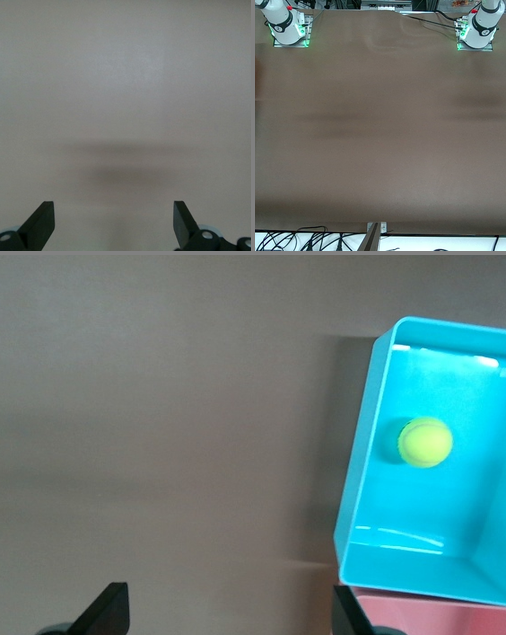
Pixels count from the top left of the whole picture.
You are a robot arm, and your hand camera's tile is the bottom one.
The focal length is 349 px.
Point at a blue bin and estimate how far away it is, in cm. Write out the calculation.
Position in the image: (362, 482)
Endpoints: (431, 595), (466, 324)
Span in the image = sqrt((466 - 431)^2 + (595 - 324)^2) = 273 px
Actual span ≈ 31.7 cm
Depth = focal length * actual span / span in the image = 349 * 31.7 / 273 = 40.5 cm
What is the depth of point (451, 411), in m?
0.472
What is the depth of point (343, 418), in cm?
47.7
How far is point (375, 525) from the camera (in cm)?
51.8
